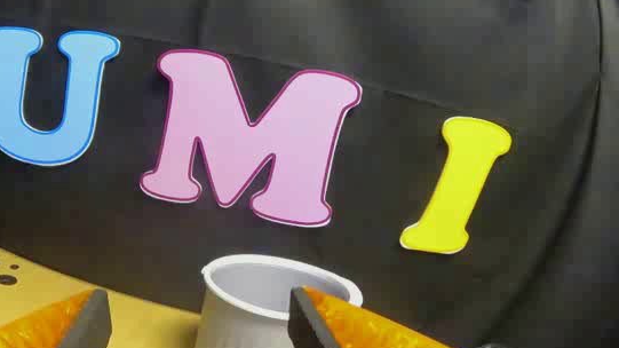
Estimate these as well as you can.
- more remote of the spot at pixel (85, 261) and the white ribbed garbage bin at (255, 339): spot at pixel (85, 261)
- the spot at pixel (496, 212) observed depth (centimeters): 71
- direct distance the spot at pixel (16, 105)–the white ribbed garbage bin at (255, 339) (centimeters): 68
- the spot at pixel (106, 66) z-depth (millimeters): 572
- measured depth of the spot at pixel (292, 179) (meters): 0.65
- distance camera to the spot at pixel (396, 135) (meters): 0.66
